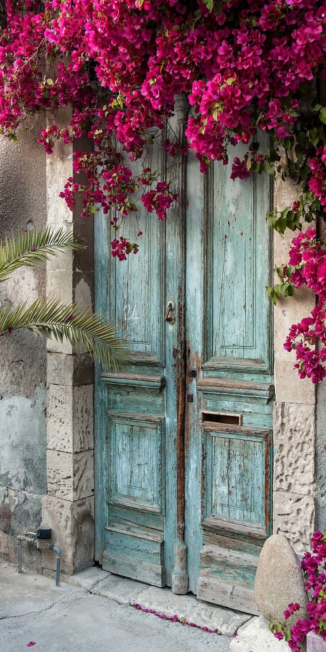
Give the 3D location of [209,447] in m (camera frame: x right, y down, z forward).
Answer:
(0.25, 0.66, 3.28)

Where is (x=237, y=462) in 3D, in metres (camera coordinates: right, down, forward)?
(0.39, 0.72, 3.17)

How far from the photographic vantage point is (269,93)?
2.45 m

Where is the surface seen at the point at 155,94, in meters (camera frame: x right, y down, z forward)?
(-0.03, -1.00, 2.60)

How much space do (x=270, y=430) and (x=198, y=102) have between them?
1620 mm

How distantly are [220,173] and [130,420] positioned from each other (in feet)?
4.98

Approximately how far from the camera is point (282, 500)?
2.83 meters

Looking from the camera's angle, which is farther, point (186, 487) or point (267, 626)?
point (186, 487)

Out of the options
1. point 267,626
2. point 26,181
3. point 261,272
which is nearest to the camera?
point 267,626

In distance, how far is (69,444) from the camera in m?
3.66

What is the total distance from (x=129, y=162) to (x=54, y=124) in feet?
1.85

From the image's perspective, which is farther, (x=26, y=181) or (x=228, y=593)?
(x=26, y=181)

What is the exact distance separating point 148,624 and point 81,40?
9.96ft

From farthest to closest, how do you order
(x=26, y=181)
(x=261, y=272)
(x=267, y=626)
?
(x=26, y=181)
(x=261, y=272)
(x=267, y=626)

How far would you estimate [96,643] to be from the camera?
2936 mm

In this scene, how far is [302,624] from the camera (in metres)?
2.29

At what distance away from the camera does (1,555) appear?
402 cm

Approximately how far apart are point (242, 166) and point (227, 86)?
795mm

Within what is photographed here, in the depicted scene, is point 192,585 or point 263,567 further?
point 192,585

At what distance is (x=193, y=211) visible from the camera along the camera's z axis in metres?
3.34

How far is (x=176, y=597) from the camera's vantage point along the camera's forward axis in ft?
10.9

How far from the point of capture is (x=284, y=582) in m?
2.43

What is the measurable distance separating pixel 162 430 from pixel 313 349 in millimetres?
1143
